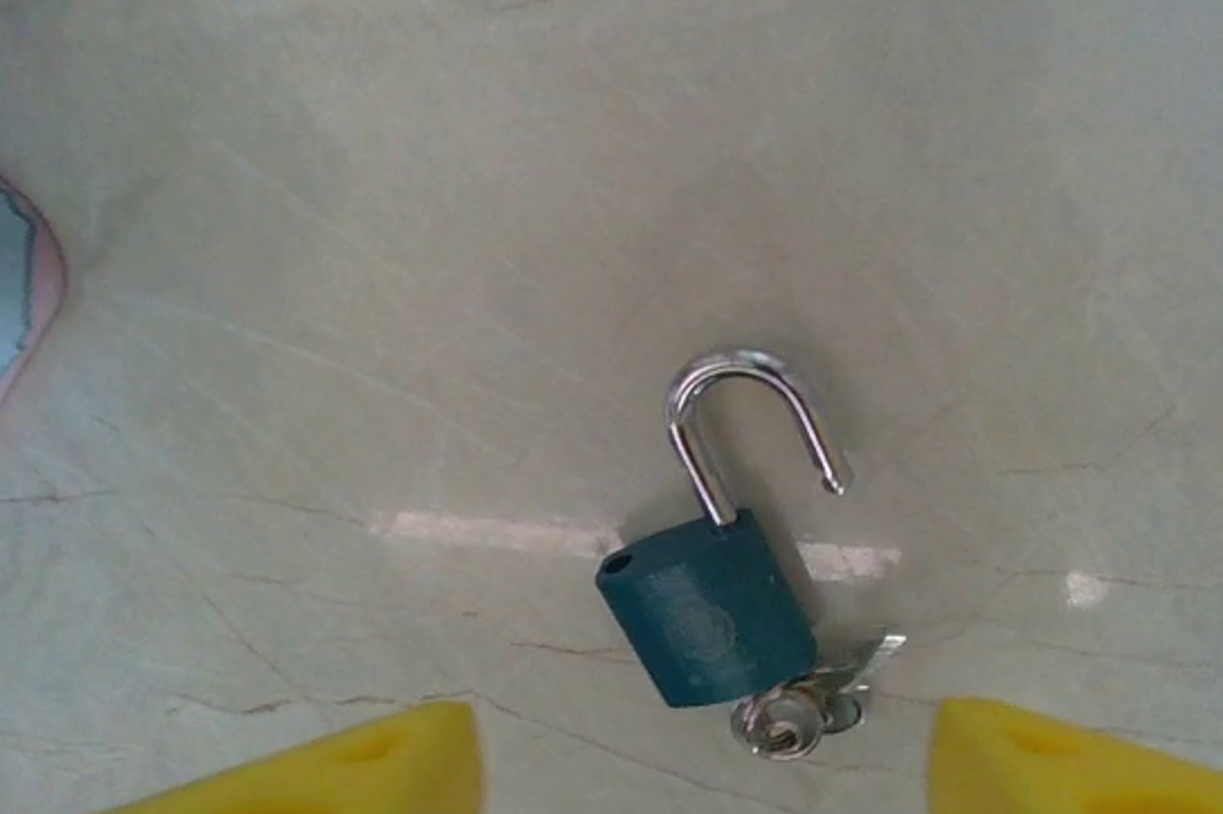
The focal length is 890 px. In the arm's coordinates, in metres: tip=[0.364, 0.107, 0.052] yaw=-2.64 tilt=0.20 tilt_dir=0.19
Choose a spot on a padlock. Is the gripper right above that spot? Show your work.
Padlock: at (702, 601)
Spot straight below the gripper: (742, 588)
Offset right in the image ≈ -0.005 m
Offset up in the image ≈ -0.003 m
Image right, in the arm's axes = (cos(yaw), sin(yaw)) = (cos(-2.64), sin(-2.64)) = (-0.877, -0.481)
Image up, in the arm's axes = (-sin(yaw), cos(yaw)) = (0.481, -0.877)
Move = offset right * image right + offset up * image up = -0.005 * (-0.877, -0.481) + (-0.003) * (0.481, -0.877) = (0.003, 0.005) m
Target = tip + move = (0.364, 0.107) + (0.003, 0.005) = (0.367, 0.112) m
Length of the move = sqrt(0.003^2 + 0.005^2) = 0.006 m
Lined up (within 0.02 m)? 0.006 < 0.02, so yes
